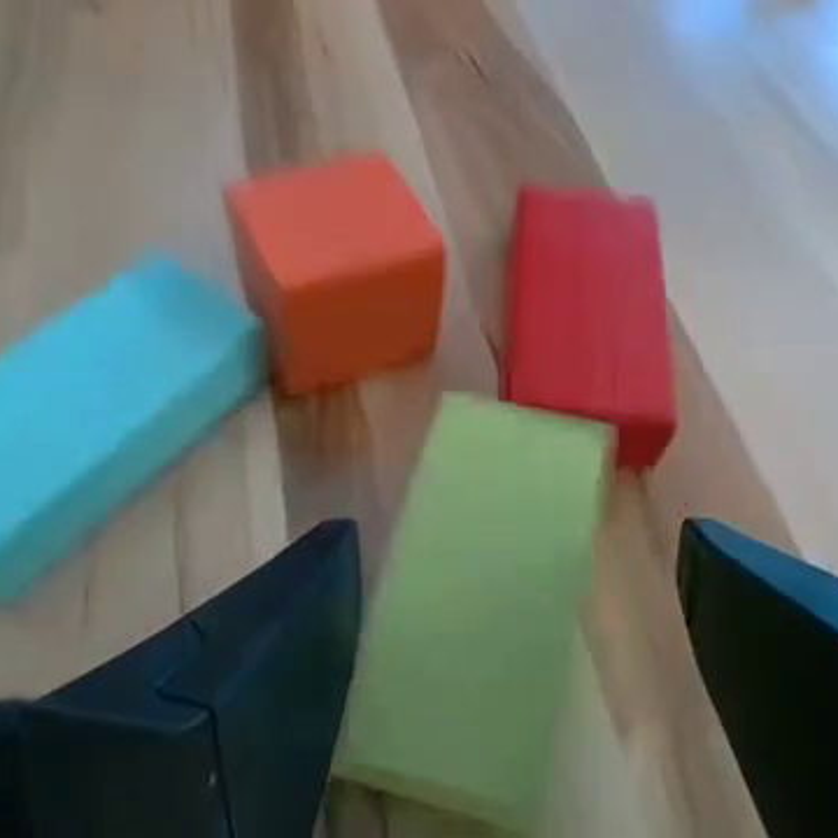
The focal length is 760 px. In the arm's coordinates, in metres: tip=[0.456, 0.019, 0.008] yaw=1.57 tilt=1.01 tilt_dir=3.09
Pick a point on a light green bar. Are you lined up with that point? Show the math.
Light green bar: pixel (478, 592)
Spot straight below the gripper: (526, 560)
Error right in the image ≈ -0.008 m
Error up in the image ≈ -0.006 m
Image right, in the arm's axes = (cos(yaw), sin(yaw)) = (cos(1.57), sin(1.57)) = (0.001, 1.000)
Image up, in the arm's axes = (-sin(yaw), cos(yaw)) = (-1.000, 0.001)
Move = error right * image right + error up * image up = -0.008 * (0.001, 1.000) + (-0.006) * (-1.000, 0.001) = (0.006, -0.008) m
New position = tip + move = (0.456, 0.019) + (0.006, -0.008) = (0.462, 0.011) m
Distance to move = sqrt(0.006^2 + (-0.008)^2) = 0.010 m
Lined up (within 0.02 m)? 0.010 < 0.02, so yes
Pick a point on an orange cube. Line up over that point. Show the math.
Orange cube: pixel (336, 264)
Spot straight below the gripper: (526, 560)
Error right in the image ≈ -0.032 m
Error up in the image ≈ 0.044 m
Image right, in the arm's axes = (cos(yaw), sin(yaw)) = (cos(1.57), sin(1.57)) = (0.001, 1.000)
Image up, in the arm's axes = (-sin(yaw), cos(yaw)) = (-1.000, 0.001)
Move = error right * image right + error up * image up = -0.032 * (0.001, 1.000) + 0.044 * (-1.000, 0.001) = (-0.044, -0.032) m
New position = tip + move = (0.456, 0.019) + (-0.044, -0.032) = (0.412, -0.013) m
Distance to move = sqrt((-0.044)^2 + (-0.032)^2) = 0.054 m
Lined up to begin with (within 0.02 m)? 0.054 >= 0.02, so no
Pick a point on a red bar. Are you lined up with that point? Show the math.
Red bar: pixel (590, 315)
Spot straight below the gripper: (526, 560)
Error right in the image ≈ 0.014 m
Error up in the image ≈ 0.050 m
Image right, in the arm's axes = (cos(yaw), sin(yaw)) = (cos(1.57), sin(1.57)) = (0.001, 1.000)
Image up, in the arm's axes = (-sin(yaw), cos(yaw)) = (-1.000, 0.001)
Move = error right * image right + error up * image up = 0.014 * (0.001, 1.000) + 0.050 * (-1.000, 0.001) = (-0.050, 0.014) m
New position = tip + move = (0.456, 0.019) + (-0.050, 0.014) = (0.406, 0.033) m
Distance to move = sqrt((-0.050)^2 + 0.014^2) = 0.052 m
Lined up (within 0.02 m)? 0.052 >= 0.02, so no
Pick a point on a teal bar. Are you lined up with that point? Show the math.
Teal bar: pixel (47, 455)
Spot straight below the gripper: (526, 560)
Error right in the image ≈ -0.074 m
Error up in the image ≈ 0.013 m
Image right, in the arm's axes = (cos(yaw), sin(yaw)) = (cos(1.57), sin(1.57)) = (0.001, 1.000)
Image up, in the arm's axes = (-sin(yaw), cos(yaw)) = (-1.000, 0.001)
Move = error right * image right + error up * image up = -0.074 * (0.001, 1.000) + 0.013 * (-1.000, 0.001) = (-0.013, -0.074) m
New position = tip + move = (0.456, 0.019) + (-0.013, -0.074) = (0.443, -0.055) m
Distance to move = sqrt((-0.013)^2 + (-0.074)^2) = 0.075 m
Lined up (within 0.02 m)? 0.075 >= 0.02, so no
